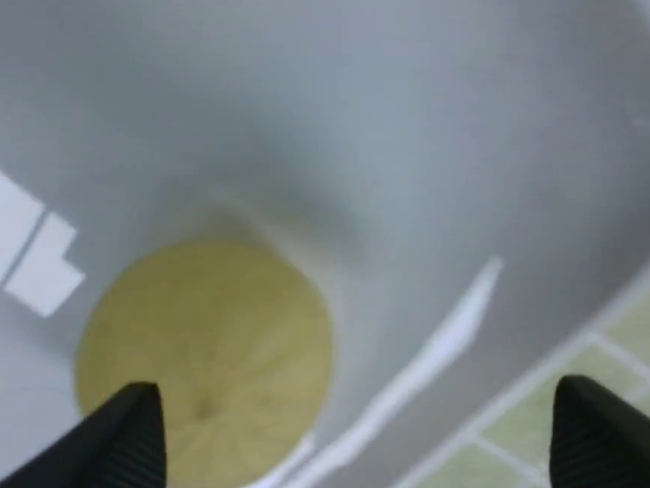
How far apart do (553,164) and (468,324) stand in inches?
1.87

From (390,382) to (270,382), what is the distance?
0.141ft

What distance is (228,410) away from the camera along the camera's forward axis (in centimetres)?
14.2

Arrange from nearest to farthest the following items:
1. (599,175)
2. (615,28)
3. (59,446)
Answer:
(59,446) → (615,28) → (599,175)

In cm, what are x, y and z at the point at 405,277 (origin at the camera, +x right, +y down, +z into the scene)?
(2.0, 0.8, 16.6)

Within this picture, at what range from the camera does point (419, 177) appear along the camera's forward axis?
0.155 meters

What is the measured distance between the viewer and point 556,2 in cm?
12.8

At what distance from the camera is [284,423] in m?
0.151

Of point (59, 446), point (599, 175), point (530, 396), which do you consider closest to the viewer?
point (59, 446)

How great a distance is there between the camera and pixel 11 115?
156 mm

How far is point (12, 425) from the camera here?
193mm

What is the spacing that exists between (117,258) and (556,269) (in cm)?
10.8

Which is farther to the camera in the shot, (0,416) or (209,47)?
(0,416)

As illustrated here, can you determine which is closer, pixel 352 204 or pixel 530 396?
pixel 352 204

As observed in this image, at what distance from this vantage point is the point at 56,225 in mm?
166

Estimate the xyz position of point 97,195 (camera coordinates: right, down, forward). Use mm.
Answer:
(-54, -11, 162)

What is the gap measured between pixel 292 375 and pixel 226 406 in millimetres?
16

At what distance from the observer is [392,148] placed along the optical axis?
0.154 meters

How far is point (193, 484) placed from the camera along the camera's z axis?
0.476ft

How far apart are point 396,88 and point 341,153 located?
19 millimetres

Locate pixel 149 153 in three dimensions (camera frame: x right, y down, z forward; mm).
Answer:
(-40, -21, 157)

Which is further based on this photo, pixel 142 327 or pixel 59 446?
pixel 142 327

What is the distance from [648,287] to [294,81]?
0.330 ft
